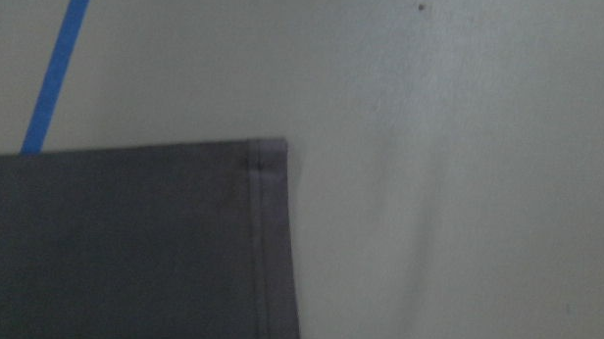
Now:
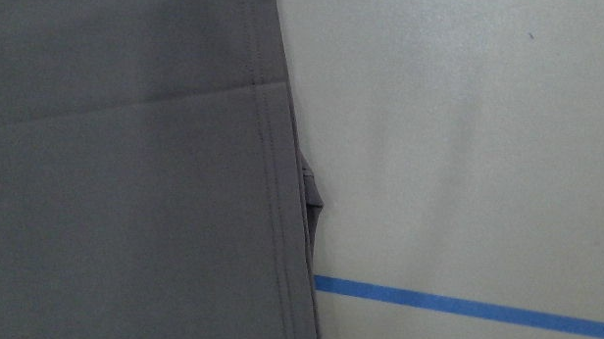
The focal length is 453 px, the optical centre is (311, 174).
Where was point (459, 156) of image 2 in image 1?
out of view
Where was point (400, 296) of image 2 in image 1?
out of view
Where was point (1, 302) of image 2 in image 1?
out of view
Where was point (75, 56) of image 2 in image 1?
[37, 281]
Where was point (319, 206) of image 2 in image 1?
out of view
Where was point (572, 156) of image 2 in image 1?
out of view
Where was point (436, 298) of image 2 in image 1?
out of view
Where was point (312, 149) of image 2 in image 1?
out of view
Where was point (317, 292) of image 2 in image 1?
out of view
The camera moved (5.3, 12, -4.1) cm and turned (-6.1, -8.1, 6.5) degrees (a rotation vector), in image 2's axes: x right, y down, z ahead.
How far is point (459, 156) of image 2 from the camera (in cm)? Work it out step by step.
In image 1: out of view, so can't triangulate
Depth by eye ≈ 28.2 cm
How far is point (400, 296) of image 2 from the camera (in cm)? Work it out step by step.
In image 1: out of view, so can't triangulate
Depth by eye ≈ 28.4 cm
